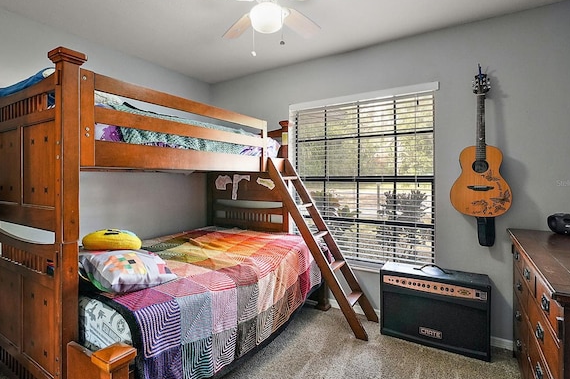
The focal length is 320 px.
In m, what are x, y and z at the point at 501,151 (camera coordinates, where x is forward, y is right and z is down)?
(2.48, 1.63, -0.29)

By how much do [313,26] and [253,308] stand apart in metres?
1.84

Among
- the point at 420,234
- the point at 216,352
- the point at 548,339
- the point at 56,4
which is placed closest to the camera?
the point at 548,339

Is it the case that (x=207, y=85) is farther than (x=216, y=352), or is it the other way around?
(x=207, y=85)

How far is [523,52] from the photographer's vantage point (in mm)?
2401

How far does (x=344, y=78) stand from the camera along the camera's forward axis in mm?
3120

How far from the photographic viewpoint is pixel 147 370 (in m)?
1.35

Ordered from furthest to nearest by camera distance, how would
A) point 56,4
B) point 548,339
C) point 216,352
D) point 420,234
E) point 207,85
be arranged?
point 207,85 → point 420,234 → point 56,4 → point 216,352 → point 548,339

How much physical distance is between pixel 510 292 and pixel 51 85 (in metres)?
3.24

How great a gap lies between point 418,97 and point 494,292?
1680 millimetres

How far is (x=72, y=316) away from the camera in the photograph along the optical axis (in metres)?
1.43

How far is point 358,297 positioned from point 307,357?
28.9 inches

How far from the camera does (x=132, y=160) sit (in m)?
1.65

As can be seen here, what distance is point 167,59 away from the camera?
318 centimetres

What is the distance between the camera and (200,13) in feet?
7.54

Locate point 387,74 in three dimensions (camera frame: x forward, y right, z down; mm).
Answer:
(2907, 925, -1045)

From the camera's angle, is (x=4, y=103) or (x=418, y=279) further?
(x=418, y=279)

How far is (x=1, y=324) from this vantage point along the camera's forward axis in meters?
1.96

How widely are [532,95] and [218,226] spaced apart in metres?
3.20

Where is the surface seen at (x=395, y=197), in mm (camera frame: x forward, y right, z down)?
(2943, 1001, 70)

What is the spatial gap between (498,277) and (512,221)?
45 centimetres

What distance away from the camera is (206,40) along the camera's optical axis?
2.77 metres
